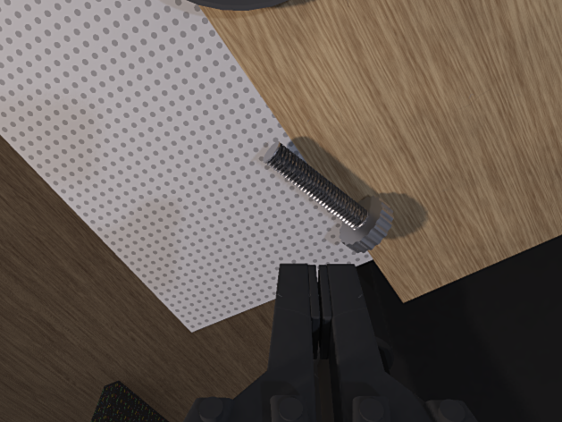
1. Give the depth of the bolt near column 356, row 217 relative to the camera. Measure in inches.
Estimated at 13.4in.
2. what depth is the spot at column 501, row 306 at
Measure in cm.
I'd say 58.5cm.
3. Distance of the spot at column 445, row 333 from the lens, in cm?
Maybe 59.5cm.
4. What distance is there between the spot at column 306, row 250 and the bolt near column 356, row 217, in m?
About 0.077m.
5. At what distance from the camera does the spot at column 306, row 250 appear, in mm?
About 400mm.
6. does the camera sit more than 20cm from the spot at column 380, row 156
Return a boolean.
true
